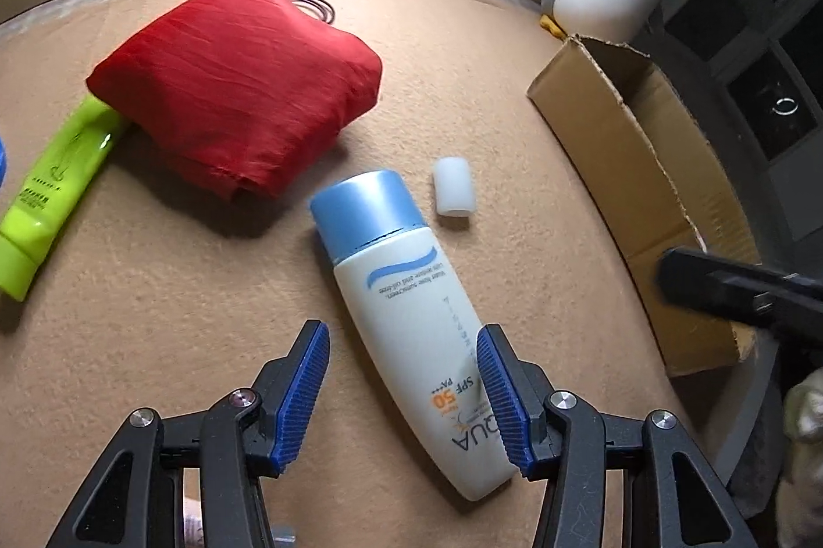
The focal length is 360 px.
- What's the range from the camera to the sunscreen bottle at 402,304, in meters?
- The sunscreen bottle at 402,304 sits about 0.123 m away.
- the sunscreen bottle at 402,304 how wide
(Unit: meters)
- Just about 0.043 m.
